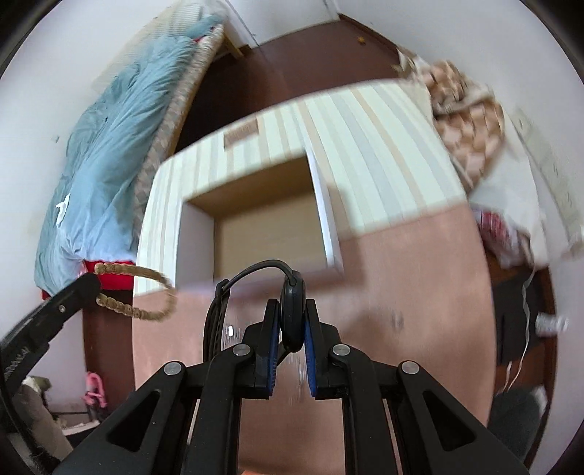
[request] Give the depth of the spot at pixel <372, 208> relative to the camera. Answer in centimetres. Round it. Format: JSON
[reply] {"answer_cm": 25}
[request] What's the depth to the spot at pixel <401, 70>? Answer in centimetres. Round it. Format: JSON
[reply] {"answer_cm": 57}
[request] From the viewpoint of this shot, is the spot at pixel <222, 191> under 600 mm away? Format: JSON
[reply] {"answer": true}
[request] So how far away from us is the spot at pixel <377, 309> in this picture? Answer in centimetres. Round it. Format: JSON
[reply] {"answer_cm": 21}
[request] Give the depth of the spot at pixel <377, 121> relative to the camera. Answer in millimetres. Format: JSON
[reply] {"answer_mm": 277}
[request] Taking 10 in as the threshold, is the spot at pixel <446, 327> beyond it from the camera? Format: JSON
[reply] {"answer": false}
